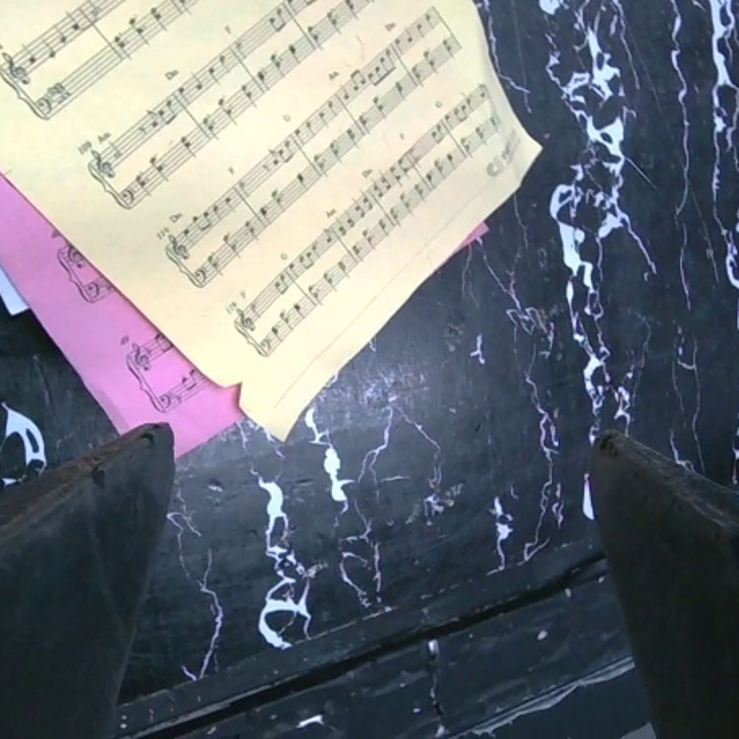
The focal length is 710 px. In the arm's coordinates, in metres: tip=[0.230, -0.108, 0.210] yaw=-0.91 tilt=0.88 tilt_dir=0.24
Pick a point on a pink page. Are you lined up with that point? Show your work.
Pink page: at (145, 384)
Spot straight below the gripper: (211, 361)
Gap right in the picture ≈ -0.027 m
Gap up in the picture ≈ -0.008 m
Picture right, in the arm's axes = (cos(yaw), sin(yaw)) = (cos(-0.91), sin(-0.91)) = (0.614, -0.790)
Picture up, in the arm's axes = (-sin(yaw), cos(yaw)) = (0.790, 0.614)
Move = gap right × picture right + gap up × picture up = -0.027 × (0.614, -0.790) + (-0.008) × (0.790, 0.614) = (-0.023, 0.016) m
Goal = tip + move = (0.230, -0.108) + (-0.023, 0.016) = (0.207, -0.092) m
Distance to move = √((-0.023)² + 0.016²) = 0.028 m
Lined up (within 0.02 m)? 0.028 ≥ 0.02, so no
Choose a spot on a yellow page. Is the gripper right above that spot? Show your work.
Yellow page: at (241, 113)
Spot straight below the gripper: (211, 361)
Gap right in the picture ≈ 0.014 m
Gap up in the picture ≈ 0.102 m
Picture right, in the arm's axes = (cos(yaw), sin(yaw)) = (cos(-0.91), sin(-0.91)) = (0.614, -0.790)
Picture up, in the arm's axes = (-sin(yaw), cos(yaw)) = (0.790, 0.614)
Move = gap right × picture right + gap up × picture up = 0.014 × (0.614, -0.790) + 0.102 × (0.790, 0.614) = (0.089, 0.052) m
Goal = tip + move = (0.230, -0.108) + (0.089, 0.052) = (0.319, -0.056) m
Distance to move = √(0.089² + 0.052²) = 0.103 m
Lined up (within 0.02 m)? 0.103 ≥ 0.02, so no
